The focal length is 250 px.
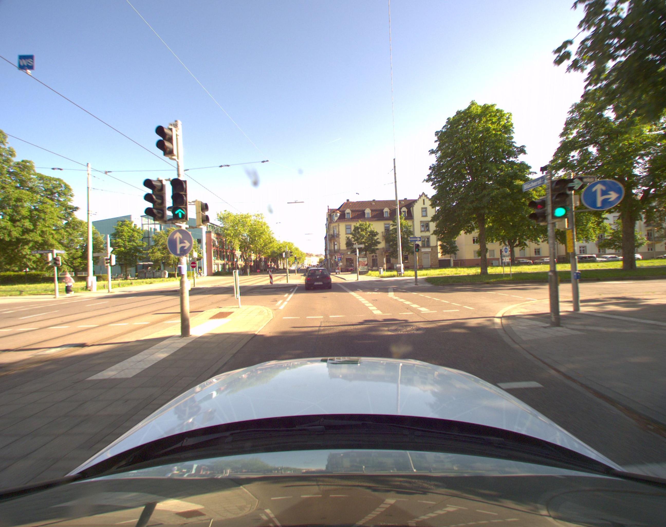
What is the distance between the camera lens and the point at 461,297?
33.5 ft

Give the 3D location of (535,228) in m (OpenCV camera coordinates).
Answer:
(32.24, -5.38, 40.62)

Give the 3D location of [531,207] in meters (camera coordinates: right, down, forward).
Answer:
(4.48, -1.24, 5.75)

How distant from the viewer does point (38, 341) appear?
5.71 metres

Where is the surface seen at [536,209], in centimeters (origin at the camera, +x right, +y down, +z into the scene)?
(460, -120, 575)

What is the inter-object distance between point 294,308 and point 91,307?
408 inches

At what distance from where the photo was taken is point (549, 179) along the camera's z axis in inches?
214

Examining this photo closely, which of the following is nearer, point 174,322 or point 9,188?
point 174,322

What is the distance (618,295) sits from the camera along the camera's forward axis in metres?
8.81

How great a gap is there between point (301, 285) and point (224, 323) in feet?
44.4

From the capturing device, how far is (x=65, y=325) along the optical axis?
7.43 m

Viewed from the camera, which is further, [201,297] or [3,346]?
[201,297]

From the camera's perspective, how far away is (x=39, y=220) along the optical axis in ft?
62.2

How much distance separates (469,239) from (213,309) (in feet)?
198

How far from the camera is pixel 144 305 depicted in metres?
11.3

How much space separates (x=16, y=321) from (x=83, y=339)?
5903 mm

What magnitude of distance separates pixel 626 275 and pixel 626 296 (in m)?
12.2

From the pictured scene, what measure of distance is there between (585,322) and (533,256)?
216ft

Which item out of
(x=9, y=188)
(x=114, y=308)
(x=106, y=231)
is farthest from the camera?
(x=106, y=231)

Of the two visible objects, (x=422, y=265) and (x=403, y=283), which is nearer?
(x=403, y=283)

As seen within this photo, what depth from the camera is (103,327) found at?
6.82m

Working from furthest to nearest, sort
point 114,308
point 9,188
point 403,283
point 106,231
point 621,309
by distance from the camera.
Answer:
point 106,231
point 9,188
point 403,283
point 114,308
point 621,309

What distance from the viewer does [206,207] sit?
5.57m
